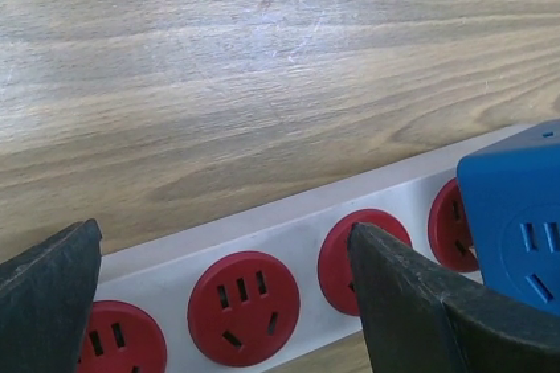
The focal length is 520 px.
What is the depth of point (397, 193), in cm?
17.7
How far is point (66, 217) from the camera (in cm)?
16.8
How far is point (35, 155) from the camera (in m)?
0.16
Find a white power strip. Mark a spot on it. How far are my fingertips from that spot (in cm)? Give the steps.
Where the fingertips would meet: pixel (224, 233), depth: about 14.9 cm
White power strip: pixel (154, 275), depth: about 15.1 cm
Forward = object depth - fingertip depth = 15.1 - 14.9 = 0.2 cm
Right of the fingertips: about -2.0 cm
Down from the fingertips: about 1.3 cm
Total distance = sqrt(forward^2 + right^2 + down^2) = sqrt(0.2^2 + (-2.0)^2 + 1.3^2) = 2.4 cm
